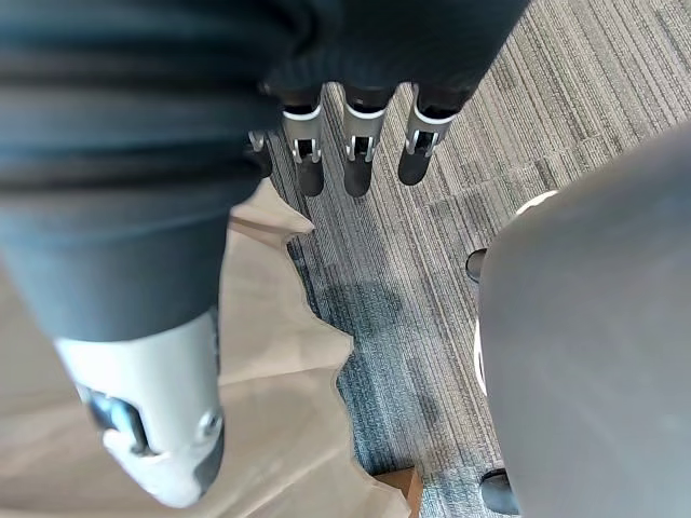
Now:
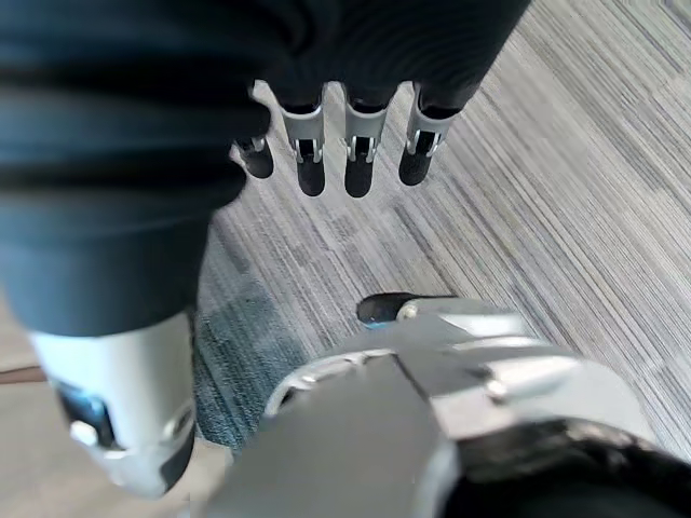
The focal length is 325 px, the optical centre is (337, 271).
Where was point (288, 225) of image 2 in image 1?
hidden
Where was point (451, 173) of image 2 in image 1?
[616, 130]
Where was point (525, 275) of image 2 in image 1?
hidden
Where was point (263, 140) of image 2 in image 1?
on the gripper
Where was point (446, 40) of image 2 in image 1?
on the gripper
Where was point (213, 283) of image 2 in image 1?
[329, 208]
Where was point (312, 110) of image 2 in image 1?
on the gripper
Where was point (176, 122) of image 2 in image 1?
on the gripper
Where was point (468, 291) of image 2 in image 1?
hidden
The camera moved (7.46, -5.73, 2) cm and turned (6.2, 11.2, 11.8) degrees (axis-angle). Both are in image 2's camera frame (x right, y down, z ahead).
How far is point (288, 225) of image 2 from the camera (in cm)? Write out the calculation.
Match in image 1: hidden, so can't triangulate
Depth ≈ 58.7 cm
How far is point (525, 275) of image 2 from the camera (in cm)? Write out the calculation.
Match in image 1: hidden, so can't triangulate
Depth ≈ 52.4 cm
